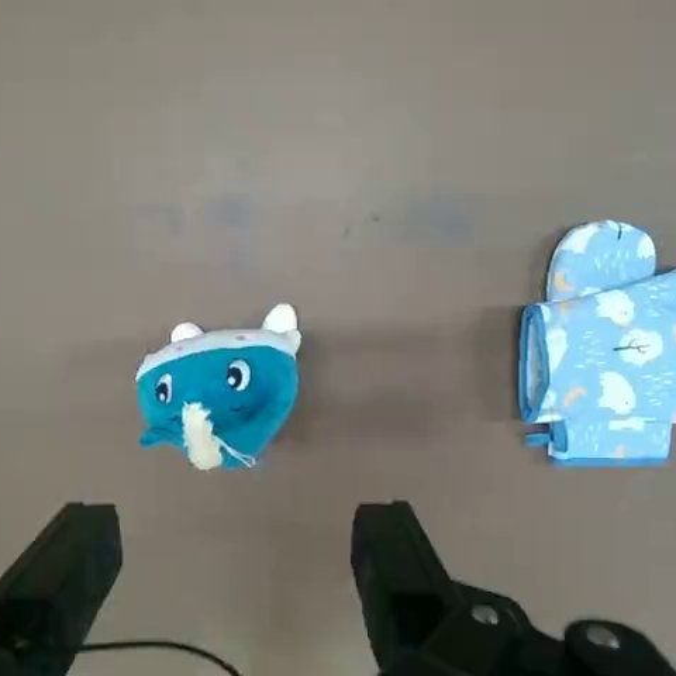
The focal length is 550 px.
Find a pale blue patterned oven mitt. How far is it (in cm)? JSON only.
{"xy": [623, 364], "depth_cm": 55.2}
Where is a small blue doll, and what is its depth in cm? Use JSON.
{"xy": [221, 393], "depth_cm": 41.9}
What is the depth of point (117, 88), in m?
0.557
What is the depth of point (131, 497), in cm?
63.5
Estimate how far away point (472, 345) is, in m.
0.594
